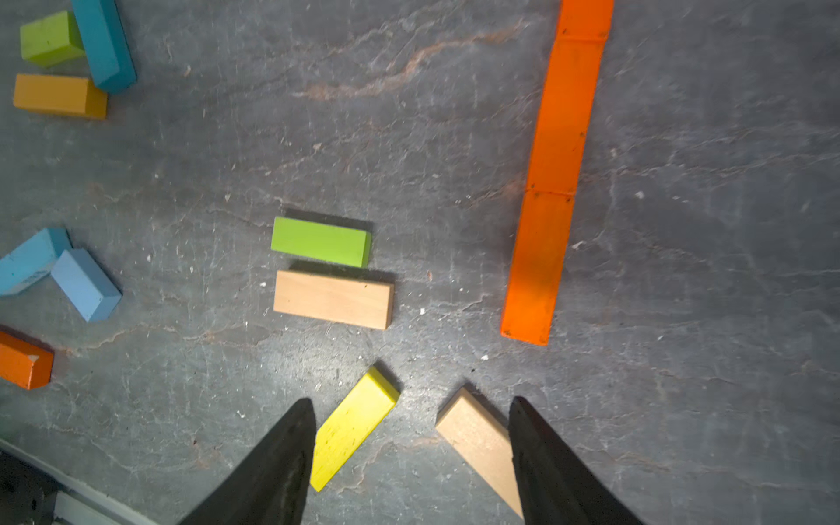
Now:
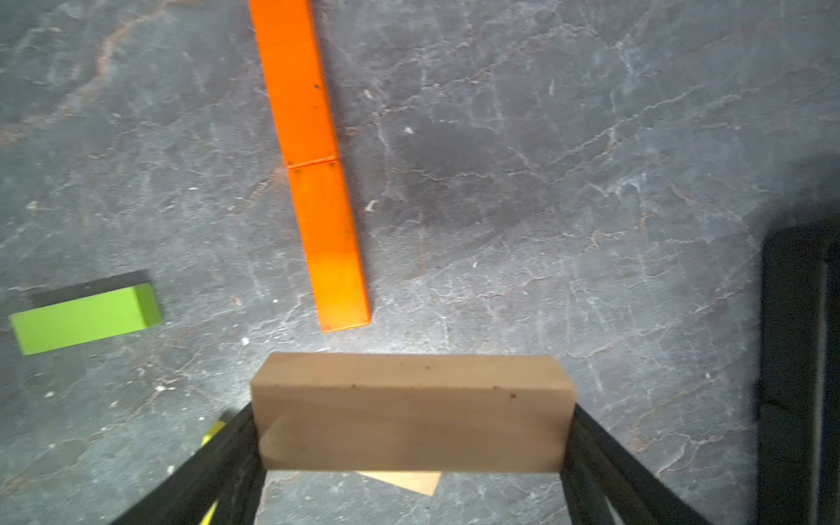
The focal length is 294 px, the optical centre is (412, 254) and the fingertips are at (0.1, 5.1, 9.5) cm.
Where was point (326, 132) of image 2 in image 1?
[574, 172]
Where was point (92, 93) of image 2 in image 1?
[394, 84]
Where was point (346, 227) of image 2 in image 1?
[559, 255]
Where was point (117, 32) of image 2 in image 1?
[431, 47]
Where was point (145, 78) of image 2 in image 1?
[436, 85]
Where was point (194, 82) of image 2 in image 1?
[472, 99]
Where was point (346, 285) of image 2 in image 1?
[539, 304]
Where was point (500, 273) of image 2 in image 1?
[683, 356]
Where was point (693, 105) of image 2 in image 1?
out of view
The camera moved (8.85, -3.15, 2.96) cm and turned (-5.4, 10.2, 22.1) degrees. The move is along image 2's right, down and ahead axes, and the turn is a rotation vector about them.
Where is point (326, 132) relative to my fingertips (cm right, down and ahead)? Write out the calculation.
In image 1: (574, 172)
Lens distortion: small
With the camera's turn undone = (574, 172) rotated by (5.4, -10.2, -22.1) degrees = (472, 104)
Disparity in x = 472 - 326 = 146 px
Pixels from centre = 472 - 412 = 60 px
Depth = (focal length · move right - pixels from centre · move ahead) / disparity = (294 · 8.85 - 60 · 2.96) / 146 = (2601.9 - 177.6) / 146 = 2424.3 / 146 = 16.6 cm
Right of the camera ≈ -4.9 cm
Down from the camera ≈ -6.4 cm
Offset = (right, down, depth) - fingertips = (-4.9, -6.4, 16.6) - (0.1, 5.1, 9.5) = (-5.0, -11.5, 7.1) cm
Between the fingers? no
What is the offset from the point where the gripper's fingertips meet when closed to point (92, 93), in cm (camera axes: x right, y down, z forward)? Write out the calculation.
In image 1: (394, 84)
Lens distortion: small
With the camera's turn undone = (394, 84) rotated by (5.4, -10.2, -22.1) degrees = (262, 68)
Disparity in x = 262 - 92 = 170 px
Pixels from centre = 262 - 412 = -150 px
Depth = (focal length · move right - pixels from centre · move ahead) / disparity = (294 · 8.85 - (-150) · 2.96) / 170 = (2601.9 - (-444)) / 170 = 3045.9 / 170 = 17.9 cm
Right of the camera ≈ -19.6 cm
Down from the camera ≈ -9.1 cm
Offset = (right, down, depth) - fingertips = (-19.6, -9.1, 17.9) - (0.1, 5.1, 9.5) = (-19.7, -14.2, 8.4) cm
Between the fingers? no
